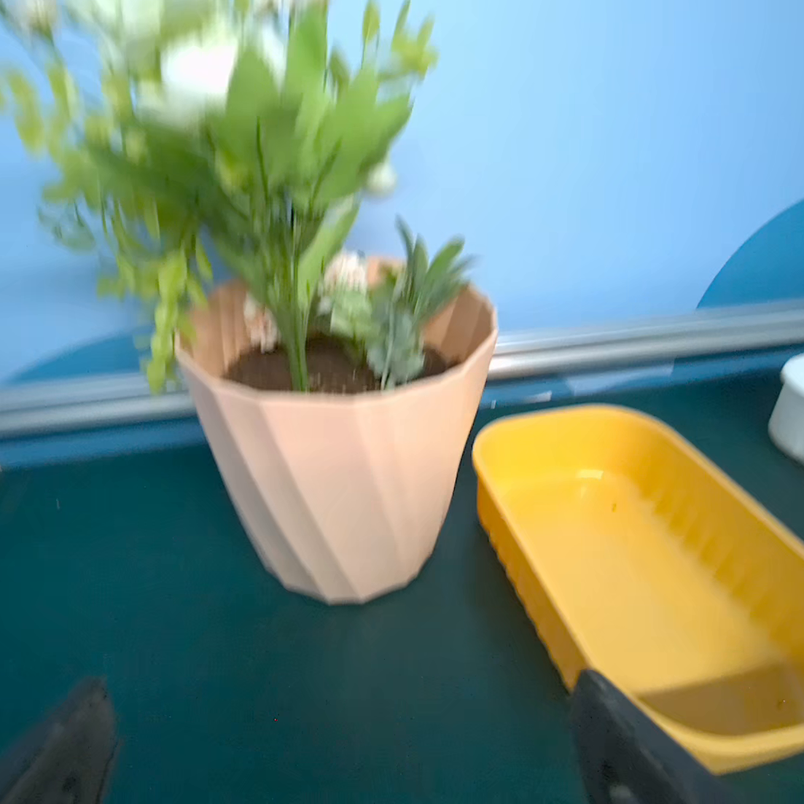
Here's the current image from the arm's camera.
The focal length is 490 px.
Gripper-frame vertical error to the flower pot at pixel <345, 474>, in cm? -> The gripper should go 6.8 cm down.
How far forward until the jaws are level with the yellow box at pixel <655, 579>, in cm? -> 18.4 cm ahead.
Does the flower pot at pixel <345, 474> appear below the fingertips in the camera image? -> No.
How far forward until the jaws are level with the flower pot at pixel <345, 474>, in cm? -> 15.1 cm ahead.
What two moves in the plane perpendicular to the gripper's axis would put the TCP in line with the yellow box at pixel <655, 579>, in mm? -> You'd move 218 mm right and 175 mm down.
